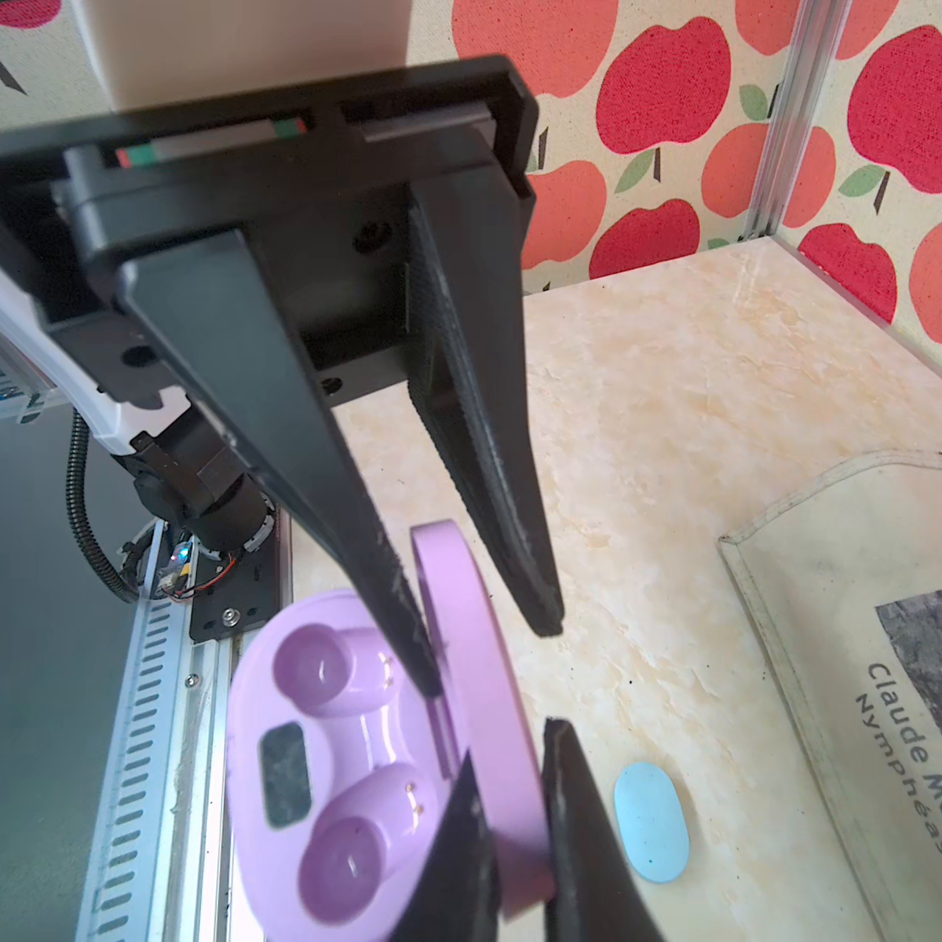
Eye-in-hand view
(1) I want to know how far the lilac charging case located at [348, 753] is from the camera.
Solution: 10.7 centimeters
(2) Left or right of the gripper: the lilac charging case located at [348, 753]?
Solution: Left
